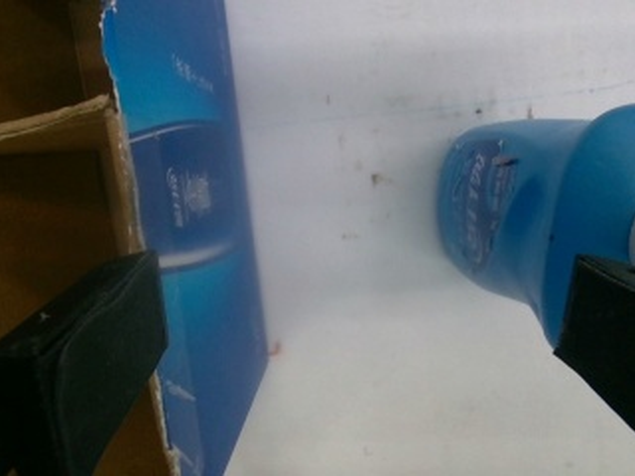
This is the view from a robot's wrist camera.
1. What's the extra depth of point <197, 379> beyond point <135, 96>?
34 mm
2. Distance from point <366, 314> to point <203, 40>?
194 mm
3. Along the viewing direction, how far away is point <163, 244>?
140 mm
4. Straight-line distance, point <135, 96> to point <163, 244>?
46 mm
